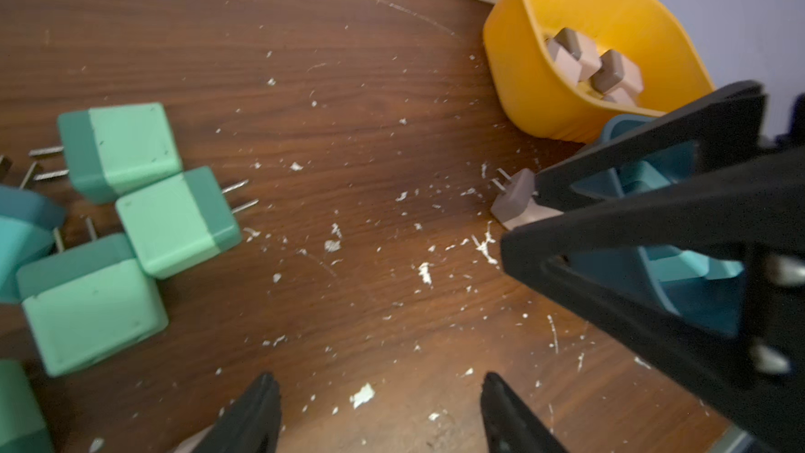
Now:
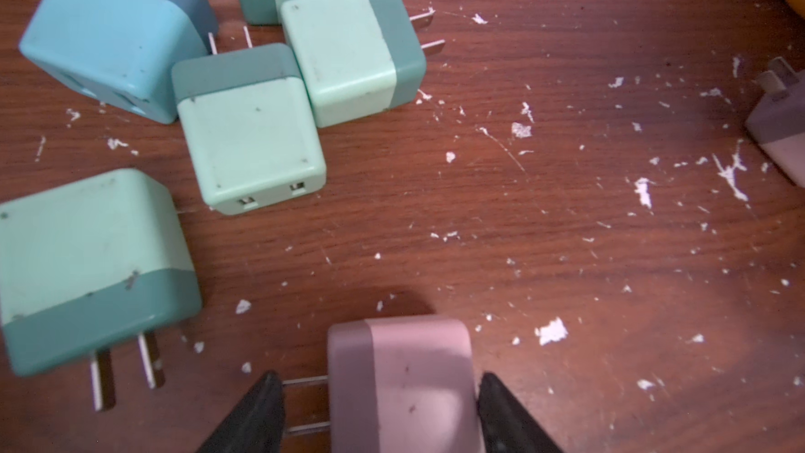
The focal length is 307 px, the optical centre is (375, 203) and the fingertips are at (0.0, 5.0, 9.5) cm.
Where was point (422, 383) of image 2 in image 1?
out of view
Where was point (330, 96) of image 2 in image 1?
[159, 265]
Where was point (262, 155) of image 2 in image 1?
[99, 327]
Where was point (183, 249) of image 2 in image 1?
[34, 412]
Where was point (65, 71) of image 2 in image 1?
out of view
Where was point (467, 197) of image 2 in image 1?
[292, 306]
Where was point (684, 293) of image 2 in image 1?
[458, 340]
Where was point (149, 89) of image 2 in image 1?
out of view
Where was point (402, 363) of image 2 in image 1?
out of view
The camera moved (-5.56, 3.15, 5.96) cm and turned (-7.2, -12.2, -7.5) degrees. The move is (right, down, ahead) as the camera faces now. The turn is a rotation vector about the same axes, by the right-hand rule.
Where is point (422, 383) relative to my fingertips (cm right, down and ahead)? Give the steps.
In image 1: out of view, so can't triangulate
Estimated depth ≈ 8.7 cm
Right of the camera ≈ 1.3 cm
Down from the camera ≈ 4.7 cm
Offset = (right, down, depth) - fingertips = (1.3, 4.7, 8.7) - (0.0, 5.0, 9.5) = (1.3, -0.3, -0.8) cm
Is that point where the fingertips would close? yes
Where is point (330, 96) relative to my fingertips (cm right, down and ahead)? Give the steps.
In image 1: (159, 265)
Lens distortion: small, but non-square pixels can throw off triangulation
Estimated depth ≈ 10.9 cm
Right of the camera ≈ -1.6 cm
Down from the camera ≈ -3.6 cm
Offset = (right, down, depth) - fingertips = (-1.6, -3.6, 10.9) - (0.0, 5.0, 9.5) = (-1.6, -8.6, 1.4) cm
Is that point where the fingertips would close? no
